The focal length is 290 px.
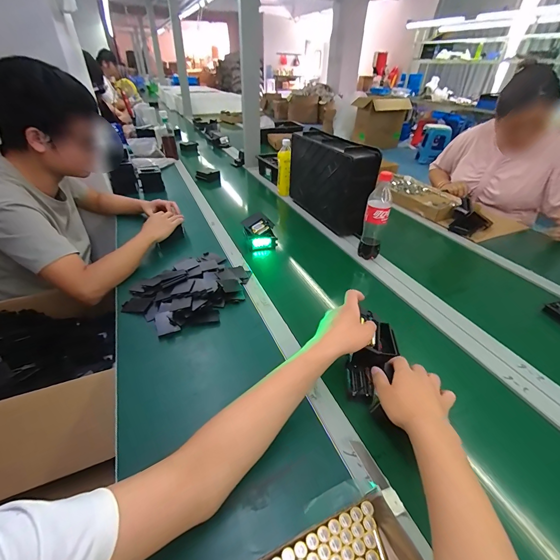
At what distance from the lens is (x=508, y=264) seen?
2.924ft

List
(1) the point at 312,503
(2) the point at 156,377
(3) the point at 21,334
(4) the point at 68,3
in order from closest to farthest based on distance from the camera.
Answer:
(1) the point at 312,503 < (2) the point at 156,377 < (3) the point at 21,334 < (4) the point at 68,3

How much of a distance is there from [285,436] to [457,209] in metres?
1.026

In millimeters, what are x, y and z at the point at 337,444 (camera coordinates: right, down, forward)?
(86, 247, 439)

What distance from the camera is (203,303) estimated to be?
651 mm

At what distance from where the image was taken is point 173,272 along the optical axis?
2.532ft

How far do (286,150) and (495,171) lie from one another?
853 mm

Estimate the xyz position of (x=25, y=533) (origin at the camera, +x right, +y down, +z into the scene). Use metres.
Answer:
(-0.196, 0.195, 0.225)

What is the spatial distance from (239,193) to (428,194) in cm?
99.0

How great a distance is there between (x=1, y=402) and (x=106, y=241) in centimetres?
72.0

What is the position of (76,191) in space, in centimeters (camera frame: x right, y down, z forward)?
(-71.2, -31.0, 102.3)

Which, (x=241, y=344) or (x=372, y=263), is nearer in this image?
(x=241, y=344)

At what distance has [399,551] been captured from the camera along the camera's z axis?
0.324 metres

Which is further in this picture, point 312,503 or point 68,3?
point 68,3

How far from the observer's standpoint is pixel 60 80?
0.697m

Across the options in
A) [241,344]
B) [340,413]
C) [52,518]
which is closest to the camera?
[52,518]

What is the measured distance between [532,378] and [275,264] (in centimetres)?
117.3

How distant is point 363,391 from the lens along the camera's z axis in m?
0.503

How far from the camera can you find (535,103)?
3.268ft

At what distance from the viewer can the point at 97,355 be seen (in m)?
0.737

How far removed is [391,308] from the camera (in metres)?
0.921

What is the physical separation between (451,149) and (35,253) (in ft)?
5.250

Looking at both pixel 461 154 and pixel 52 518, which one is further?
pixel 461 154
